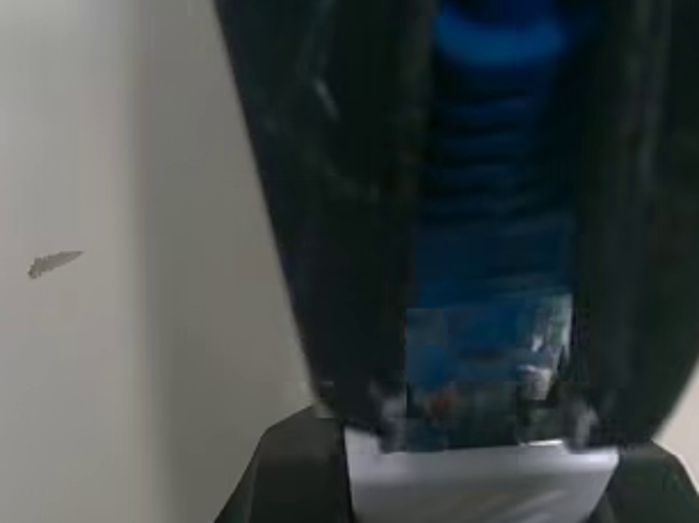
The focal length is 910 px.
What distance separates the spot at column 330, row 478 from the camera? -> 0.07 m
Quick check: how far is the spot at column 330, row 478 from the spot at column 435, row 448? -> 0.01 m
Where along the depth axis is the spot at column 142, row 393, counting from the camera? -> 0.11 m
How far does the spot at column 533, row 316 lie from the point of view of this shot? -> 0.06 m
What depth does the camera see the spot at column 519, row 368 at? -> 0.06 m
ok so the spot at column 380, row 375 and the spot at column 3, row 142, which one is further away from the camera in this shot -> the spot at column 3, row 142
